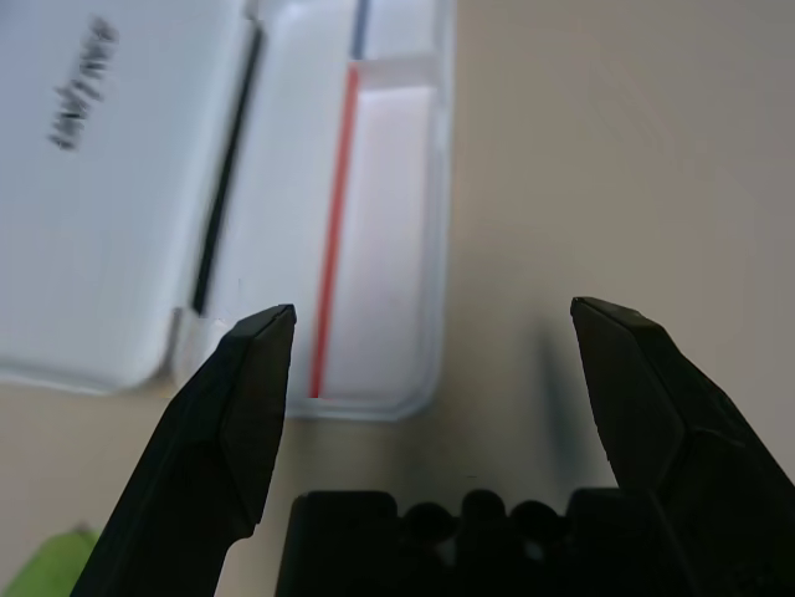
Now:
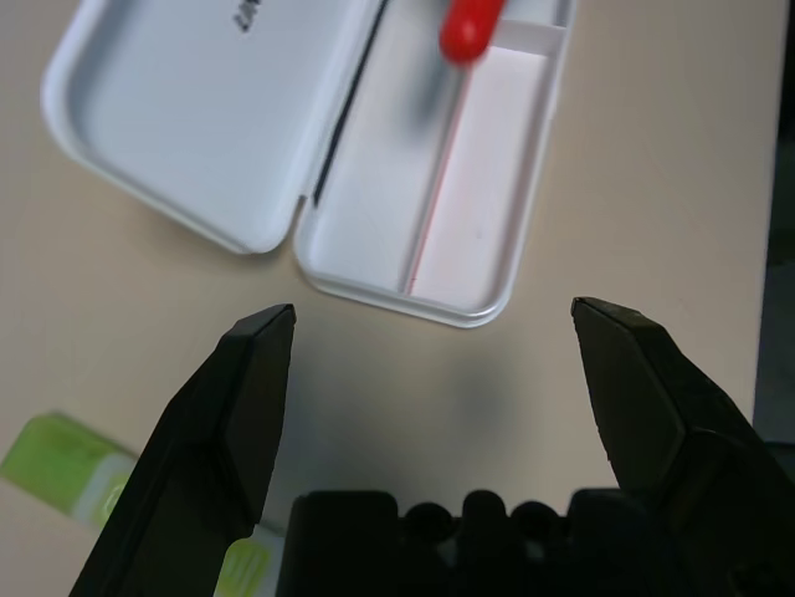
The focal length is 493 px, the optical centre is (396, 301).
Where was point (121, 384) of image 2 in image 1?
hidden
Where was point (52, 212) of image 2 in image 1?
hidden
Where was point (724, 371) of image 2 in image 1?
out of view
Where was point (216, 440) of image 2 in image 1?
on the gripper
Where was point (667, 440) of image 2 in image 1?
on the gripper
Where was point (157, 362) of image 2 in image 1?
hidden
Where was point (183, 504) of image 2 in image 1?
on the gripper
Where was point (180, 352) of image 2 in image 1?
hidden
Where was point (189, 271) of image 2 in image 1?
hidden
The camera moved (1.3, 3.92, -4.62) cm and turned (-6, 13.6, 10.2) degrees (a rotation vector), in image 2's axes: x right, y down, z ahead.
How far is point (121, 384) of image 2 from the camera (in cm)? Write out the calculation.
Same point in image 1: hidden, so can't triangulate
Depth: about 18.7 cm
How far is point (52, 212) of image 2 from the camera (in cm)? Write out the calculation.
Same point in image 1: hidden, so can't triangulate
Depth: about 20.7 cm
